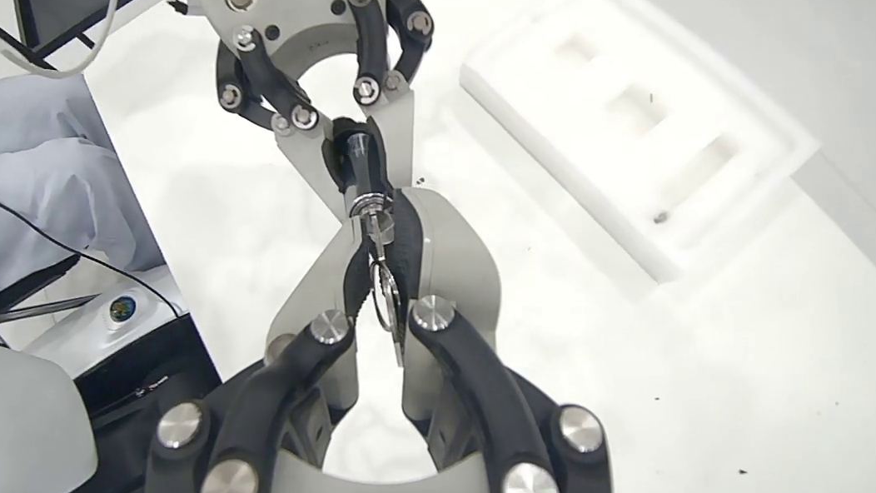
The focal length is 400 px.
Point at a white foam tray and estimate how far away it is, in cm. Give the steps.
Position in the image: (669, 146)
Endpoints: (536, 10), (749, 224)
Size in pixels = √((749 - 536)² + (224 - 10)²) = 302 px
Actual size ≈ 31.7 cm
Distance from the camera = focal length × actual size / size in pixels = 400 × 31.7 / 302 = 42.0 cm
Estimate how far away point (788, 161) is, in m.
0.36
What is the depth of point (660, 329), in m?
0.37
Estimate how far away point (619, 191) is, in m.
0.38
